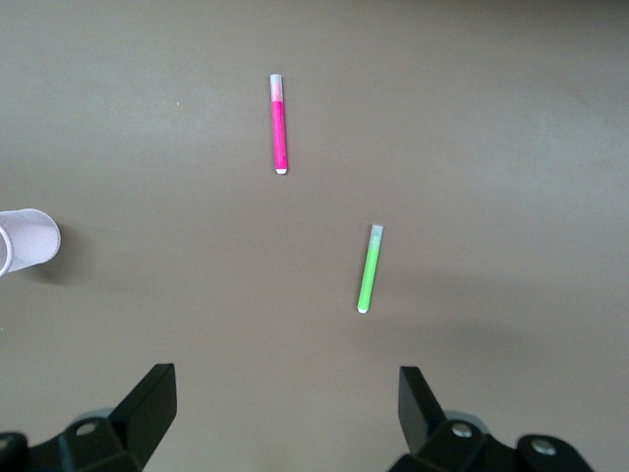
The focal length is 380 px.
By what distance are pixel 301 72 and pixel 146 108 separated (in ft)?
0.729

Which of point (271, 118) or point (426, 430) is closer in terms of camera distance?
point (426, 430)

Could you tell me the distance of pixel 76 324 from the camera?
0.583 metres

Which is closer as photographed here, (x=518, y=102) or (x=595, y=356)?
(x=518, y=102)

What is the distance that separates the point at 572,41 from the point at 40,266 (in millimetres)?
827

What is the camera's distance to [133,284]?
57.2cm

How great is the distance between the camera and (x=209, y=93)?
20.75 inches

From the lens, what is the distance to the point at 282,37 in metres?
0.514

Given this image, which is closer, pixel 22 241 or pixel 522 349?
pixel 22 241

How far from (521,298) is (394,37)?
0.421 meters

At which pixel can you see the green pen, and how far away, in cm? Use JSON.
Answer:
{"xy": [369, 266], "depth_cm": 55.8}

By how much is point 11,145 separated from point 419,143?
1.910 feet

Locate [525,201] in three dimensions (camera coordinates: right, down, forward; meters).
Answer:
(0.302, -0.053, 0.548)

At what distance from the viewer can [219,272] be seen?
1.865 ft

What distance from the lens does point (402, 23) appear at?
1.673 ft

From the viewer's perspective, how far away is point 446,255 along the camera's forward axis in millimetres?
562

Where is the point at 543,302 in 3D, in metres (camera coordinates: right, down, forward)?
(0.343, 0.098, 0.573)

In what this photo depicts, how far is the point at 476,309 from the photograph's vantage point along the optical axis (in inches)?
22.66
